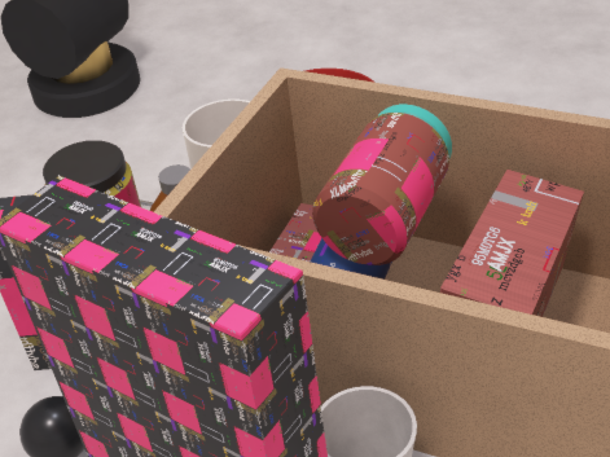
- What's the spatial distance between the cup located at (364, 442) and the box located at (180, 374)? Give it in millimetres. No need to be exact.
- The straight-line distance between the cup located at (364, 442) and the box located at (180, 374) is 251 mm.
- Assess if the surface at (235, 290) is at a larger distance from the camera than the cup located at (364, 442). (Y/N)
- N.
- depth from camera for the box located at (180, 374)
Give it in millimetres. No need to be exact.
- The range from the camera to the box located at (180, 374) is 519 mm.
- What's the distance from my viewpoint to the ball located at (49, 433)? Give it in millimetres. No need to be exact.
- The ball located at (49, 433) lies at roughly 734 mm from the camera.
